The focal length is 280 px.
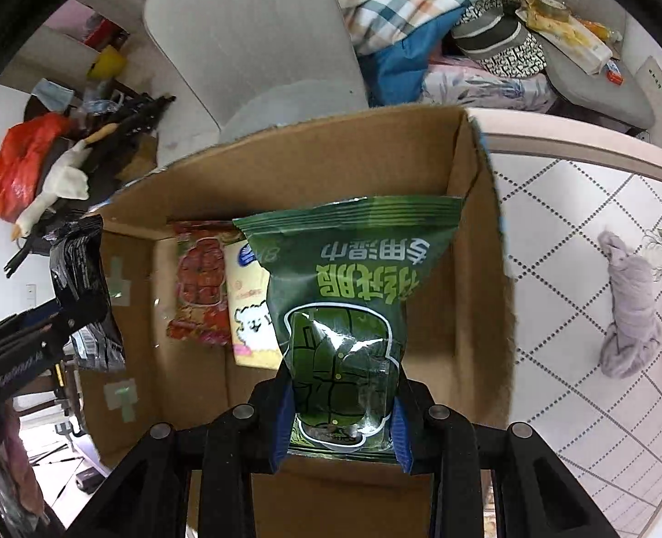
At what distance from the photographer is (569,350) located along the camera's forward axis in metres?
0.158

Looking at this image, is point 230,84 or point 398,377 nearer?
point 398,377

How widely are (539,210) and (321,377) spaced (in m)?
0.203

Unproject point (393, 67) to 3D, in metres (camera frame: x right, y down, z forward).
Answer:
(0.139, -0.468, 0.520)

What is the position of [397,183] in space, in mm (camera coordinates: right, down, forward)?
(42, -55, 170)

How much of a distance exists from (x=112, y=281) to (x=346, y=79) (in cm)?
57.1

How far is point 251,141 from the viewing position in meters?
0.125

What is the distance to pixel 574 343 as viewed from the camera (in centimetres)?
15.7

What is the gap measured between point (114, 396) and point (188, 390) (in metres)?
0.090

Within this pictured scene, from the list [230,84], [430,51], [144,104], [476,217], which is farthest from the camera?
[144,104]

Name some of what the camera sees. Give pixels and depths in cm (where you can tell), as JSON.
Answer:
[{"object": "lilac crumpled cloth", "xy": [631, 314]}, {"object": "white table", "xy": [585, 259]}, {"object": "green wet-wipe packet", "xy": [347, 314], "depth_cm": 9.1}, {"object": "box", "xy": [324, 158], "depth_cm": 14.4}]

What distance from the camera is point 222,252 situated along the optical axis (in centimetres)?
21.9

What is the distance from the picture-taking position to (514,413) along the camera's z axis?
0.551 ft

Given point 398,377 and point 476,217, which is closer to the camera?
point 398,377

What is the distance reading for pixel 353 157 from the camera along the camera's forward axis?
143mm

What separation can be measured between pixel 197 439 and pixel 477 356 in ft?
0.417

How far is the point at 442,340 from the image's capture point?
18.4 centimetres

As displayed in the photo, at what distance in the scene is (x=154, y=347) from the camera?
27.0 centimetres
